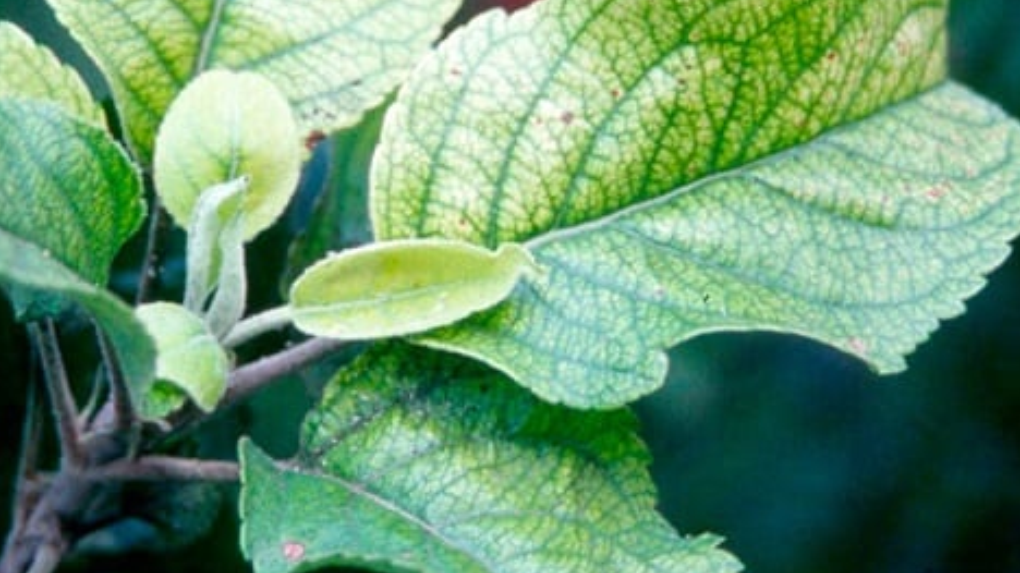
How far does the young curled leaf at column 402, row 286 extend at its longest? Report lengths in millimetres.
27 mm
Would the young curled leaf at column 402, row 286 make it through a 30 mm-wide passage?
yes
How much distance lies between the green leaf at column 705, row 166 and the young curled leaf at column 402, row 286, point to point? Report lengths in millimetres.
39 mm
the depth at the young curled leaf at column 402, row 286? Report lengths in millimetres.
274 mm
